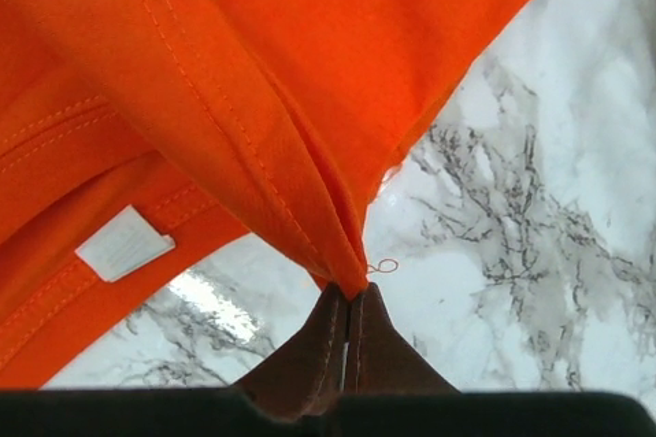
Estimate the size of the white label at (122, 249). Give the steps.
Actual size ≈ 2.6 cm
Opposite edges: (95, 272), (151, 226)
Size in pixels = sqrt((151 - 95)^2 + (272 - 226)^2) = 72 px
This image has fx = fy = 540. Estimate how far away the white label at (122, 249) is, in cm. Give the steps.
Depth = focal length * actual size / size in pixels = 540 * 2.6 / 72 = 19.5 cm
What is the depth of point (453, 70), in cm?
20.7
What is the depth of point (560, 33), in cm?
23.4
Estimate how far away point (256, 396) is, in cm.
7.3
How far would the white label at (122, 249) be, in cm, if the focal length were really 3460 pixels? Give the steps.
Depth = focal length * actual size / size in pixels = 3460 * 2.6 / 72 = 124.9 cm
